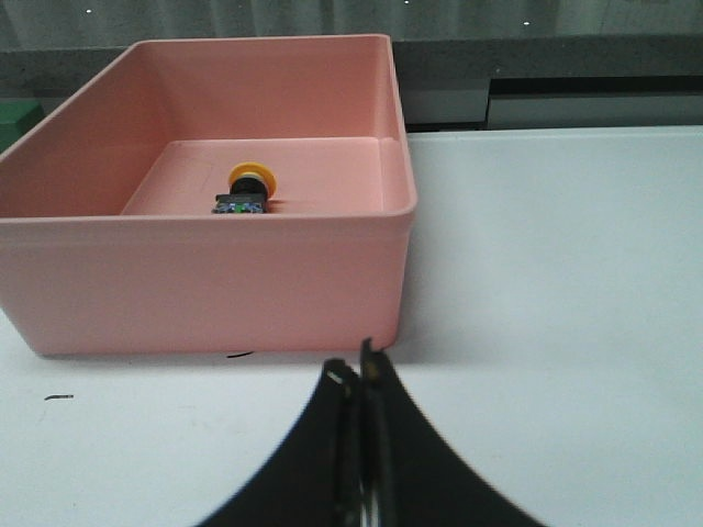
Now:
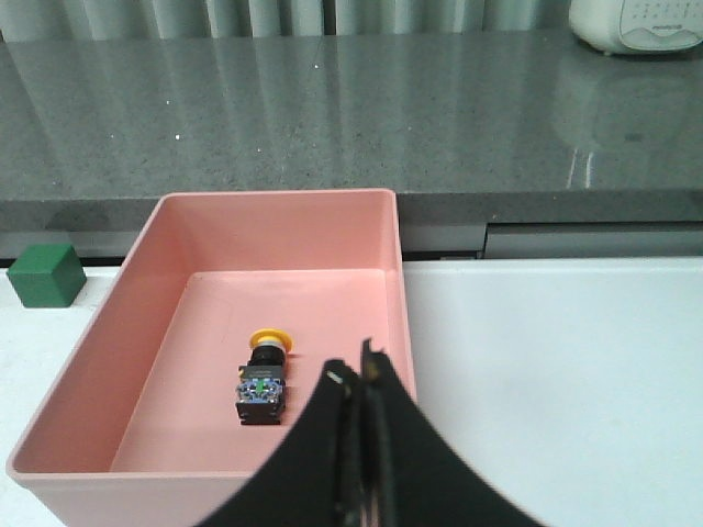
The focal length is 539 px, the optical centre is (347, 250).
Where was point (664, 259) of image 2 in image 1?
[680, 124]
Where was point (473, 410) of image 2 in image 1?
[476, 241]
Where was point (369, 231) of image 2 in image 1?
[361, 86]
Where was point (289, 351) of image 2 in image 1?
[272, 196]
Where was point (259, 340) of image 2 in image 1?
[239, 175]
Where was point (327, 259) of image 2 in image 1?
[317, 124]
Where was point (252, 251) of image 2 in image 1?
[234, 114]
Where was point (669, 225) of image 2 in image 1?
[685, 84]
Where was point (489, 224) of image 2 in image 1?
[492, 82]
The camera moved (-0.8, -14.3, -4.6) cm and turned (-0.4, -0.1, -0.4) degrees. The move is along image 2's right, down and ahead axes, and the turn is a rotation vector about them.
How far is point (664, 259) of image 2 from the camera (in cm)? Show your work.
In image 1: (680, 124)
Lens distortion: small
Without the rotation = (680, 124) rotated by (0.4, 0.1, 0.4) degrees = (683, 122)
Disparity in y = 122 - 259 = -137 px
Pixels from centre = 122 - 250 = -128 px
Depth = (focal length * move down - pixels from centre * move ahead) / disparity = (539 * (-14.3) - (-128) * (-4.6)) / (-137) = (-7707.7 - 588.8) / (-137) = -8296.5 / (-137) = 60.6 cm
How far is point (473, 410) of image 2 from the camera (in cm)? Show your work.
In image 1: (476, 241)
Lens distortion: small
Without the rotation = (476, 241) rotated by (0.4, 0.1, 0.4) degrees = (477, 238)
Disparity in y = 238 - 410 = -172 px
Pixels from centre = 238 - 250 = -12 px
Depth = (focal length * move down - pixels from centre * move ahead) / disparity = (539 * (-14.3) - (-12) * (-4.6)) / (-172) = (-7707.7 - 55.2) / (-172) = -7762.9 / (-172) = 45.1 cm
